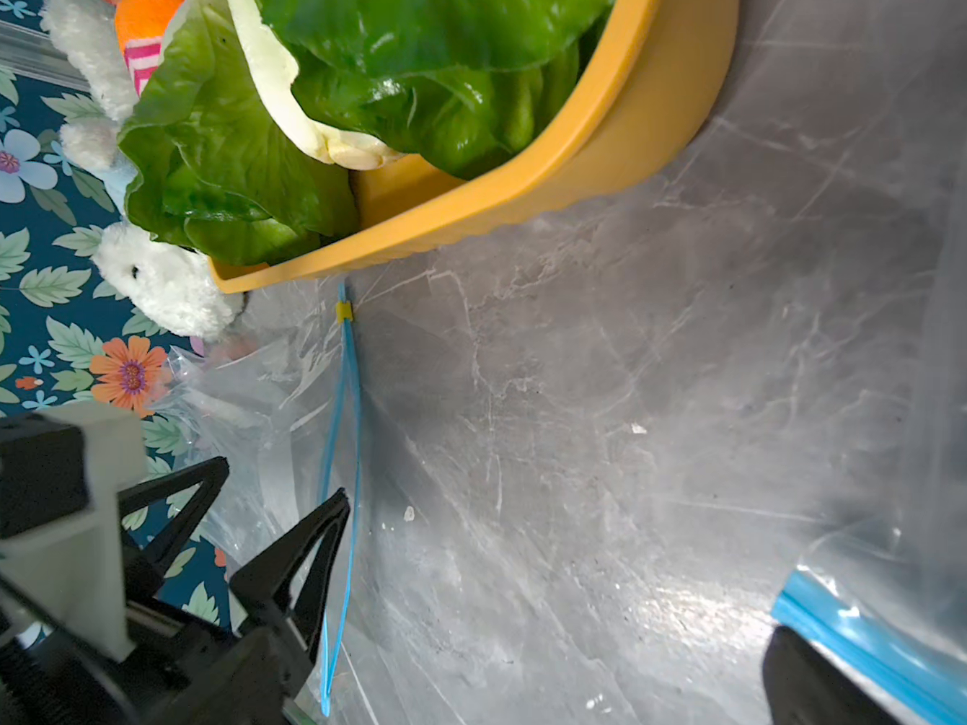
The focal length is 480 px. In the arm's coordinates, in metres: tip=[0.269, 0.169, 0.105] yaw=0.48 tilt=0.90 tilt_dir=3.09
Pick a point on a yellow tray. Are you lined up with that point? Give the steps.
Yellow tray: pixel (638, 105)
Spot straight below the gripper: (724, 534)
Gap right in the image: about 0.001 m
Gap up in the image: about 0.110 m
Image right, in the arm's axes = (cos(yaw), sin(yaw)) = (cos(0.48), sin(0.48)) = (0.887, 0.462)
Image up, in the arm's axes = (-sin(yaw), cos(yaw)) = (-0.462, 0.887)
Move = gap right * image right + gap up * image up = 0.001 * (0.887, 0.462) + 0.110 * (-0.462, 0.887) = (-0.050, 0.098) m
Target = tip + move = (0.269, 0.169) + (-0.050, 0.098) = (0.219, 0.267) m
Length of the move = sqrt((-0.050)^2 + 0.098^2) = 0.110 m
Lined up (within 0.02 m)? 0.110 >= 0.02, so no
